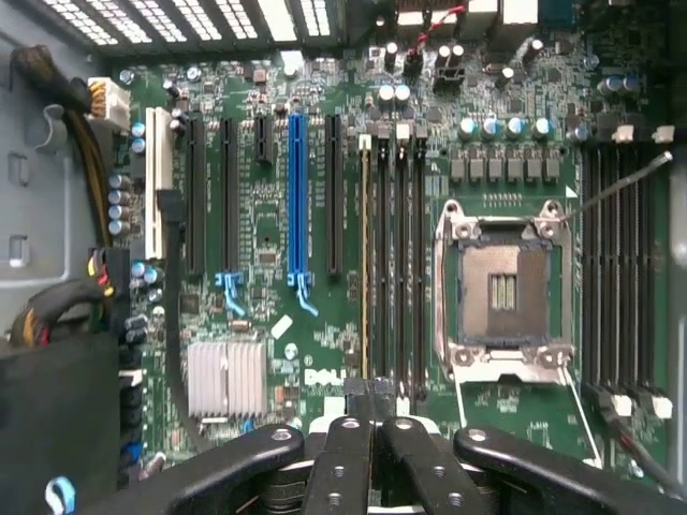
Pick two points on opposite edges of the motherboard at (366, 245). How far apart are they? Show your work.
True size ≈ 31.1 cm
Opposite edges: (130, 248), (666, 243)
Apparent size = √((666 - 130)² + (248 - 243)²) = 536 px
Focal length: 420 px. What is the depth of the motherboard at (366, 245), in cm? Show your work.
Distance = focal length · true size / apparent size = 420 · 31.1 / 536 = 24.4 cm
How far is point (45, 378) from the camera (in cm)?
18.0
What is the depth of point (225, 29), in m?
0.229
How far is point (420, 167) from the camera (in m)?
0.240
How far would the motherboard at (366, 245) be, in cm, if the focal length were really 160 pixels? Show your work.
Distance = focal length · true size / apparent size = 160 · 31.1 / 536 = 9.3 cm
